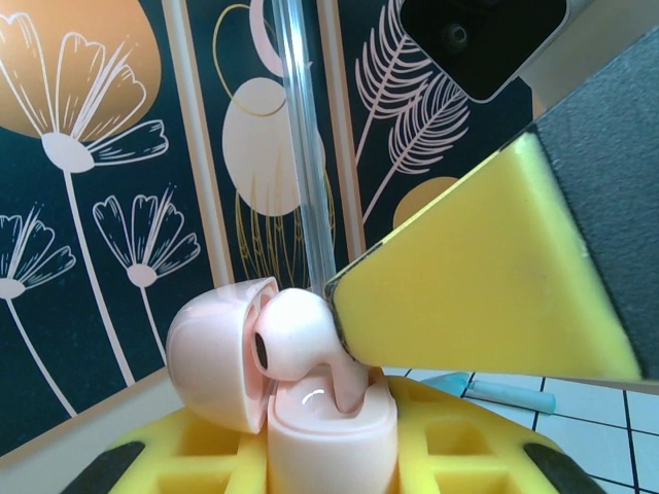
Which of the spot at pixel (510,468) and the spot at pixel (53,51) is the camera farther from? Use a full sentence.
Comparing how far the spot at pixel (510,468) and the spot at pixel (53,51) are from the camera, the farther is the spot at pixel (53,51).
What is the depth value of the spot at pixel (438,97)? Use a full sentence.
From the viewpoint of this photo, the spot at pixel (438,97) is 673 mm away.
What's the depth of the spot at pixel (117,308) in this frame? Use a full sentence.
Along the camera's viewing axis, the spot at pixel (117,308) is 512 mm out.
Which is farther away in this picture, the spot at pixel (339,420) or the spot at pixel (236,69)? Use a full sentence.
Between the spot at pixel (236,69) and the spot at pixel (339,420), the one that lies farther from the camera is the spot at pixel (236,69).
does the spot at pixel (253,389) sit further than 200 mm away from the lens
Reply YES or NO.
NO
